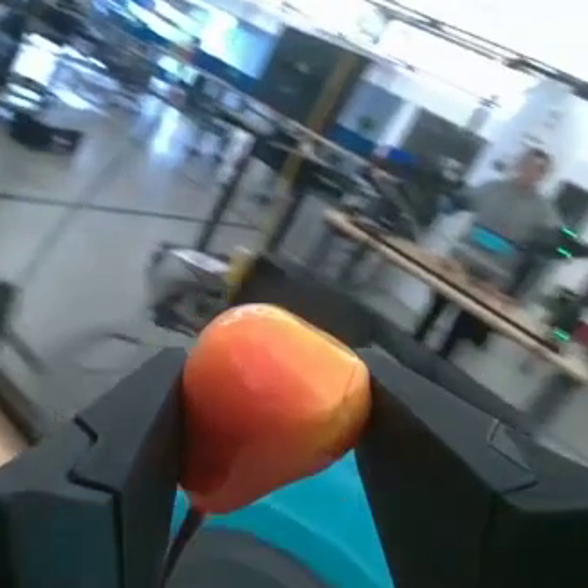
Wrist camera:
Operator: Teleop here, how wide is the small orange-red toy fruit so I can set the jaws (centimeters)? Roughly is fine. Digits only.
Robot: 3
